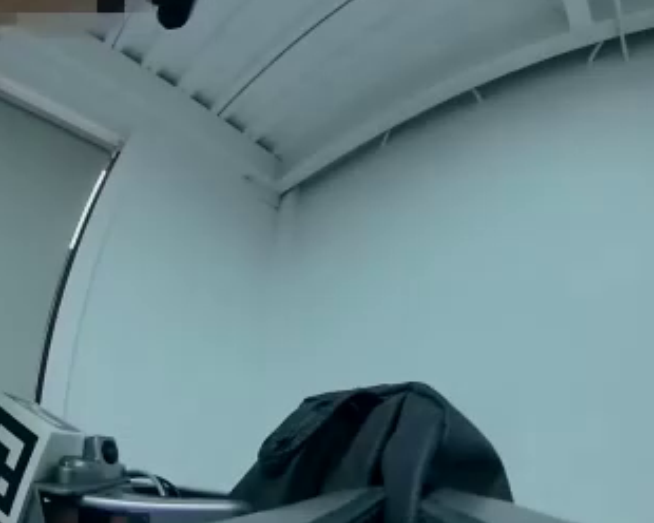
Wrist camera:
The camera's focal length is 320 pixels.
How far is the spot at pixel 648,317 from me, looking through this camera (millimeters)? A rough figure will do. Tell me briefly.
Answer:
About 532 mm from the camera.
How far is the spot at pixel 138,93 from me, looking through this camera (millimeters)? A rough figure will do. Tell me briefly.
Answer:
About 1282 mm from the camera.
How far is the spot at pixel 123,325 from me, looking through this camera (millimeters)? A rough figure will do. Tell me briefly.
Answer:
About 1073 mm from the camera.
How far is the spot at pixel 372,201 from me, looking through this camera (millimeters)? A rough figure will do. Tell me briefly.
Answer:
About 1378 mm from the camera.
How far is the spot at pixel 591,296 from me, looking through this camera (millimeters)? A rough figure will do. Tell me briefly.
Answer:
About 660 mm from the camera.
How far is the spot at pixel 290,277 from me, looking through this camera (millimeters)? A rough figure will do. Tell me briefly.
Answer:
About 1581 mm from the camera.
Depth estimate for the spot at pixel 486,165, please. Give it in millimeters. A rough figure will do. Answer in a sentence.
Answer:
It's about 1049 mm away.
